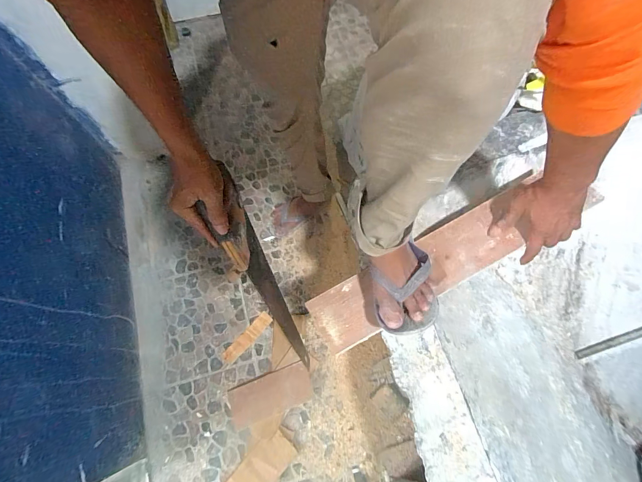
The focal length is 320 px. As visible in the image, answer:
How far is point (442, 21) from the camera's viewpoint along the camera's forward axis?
0.643 feet

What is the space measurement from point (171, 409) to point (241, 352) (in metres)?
0.234

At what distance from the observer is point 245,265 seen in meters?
0.534

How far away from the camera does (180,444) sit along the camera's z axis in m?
0.858

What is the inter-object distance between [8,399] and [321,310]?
54.3cm

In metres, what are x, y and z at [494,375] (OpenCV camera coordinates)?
(0.314, 0.243, 0.577)

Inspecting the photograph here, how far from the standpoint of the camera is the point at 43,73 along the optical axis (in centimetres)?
79.5

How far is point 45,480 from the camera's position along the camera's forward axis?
1.786 feet

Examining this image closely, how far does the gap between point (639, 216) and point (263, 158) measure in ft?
3.676

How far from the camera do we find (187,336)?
0.969 meters

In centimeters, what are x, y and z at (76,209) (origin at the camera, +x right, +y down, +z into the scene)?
(-64.9, -8.4, 84.5)

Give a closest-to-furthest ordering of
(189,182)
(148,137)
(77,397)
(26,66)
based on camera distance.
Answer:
(189,182)
(77,397)
(26,66)
(148,137)

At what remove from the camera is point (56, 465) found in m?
0.572

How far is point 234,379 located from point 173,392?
0.173 meters

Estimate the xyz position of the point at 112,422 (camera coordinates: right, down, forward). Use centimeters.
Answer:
(-48.4, 42.1, 73.9)

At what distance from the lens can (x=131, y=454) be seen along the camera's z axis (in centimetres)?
77.1

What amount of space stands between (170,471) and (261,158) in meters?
1.003

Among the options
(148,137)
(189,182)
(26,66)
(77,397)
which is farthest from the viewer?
(148,137)

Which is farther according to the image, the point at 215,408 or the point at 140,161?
the point at 140,161

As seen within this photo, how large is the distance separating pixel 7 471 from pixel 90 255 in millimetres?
499

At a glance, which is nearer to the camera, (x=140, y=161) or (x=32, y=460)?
(x=32, y=460)

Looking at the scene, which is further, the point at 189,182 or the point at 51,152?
the point at 51,152

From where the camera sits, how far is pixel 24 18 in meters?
0.687
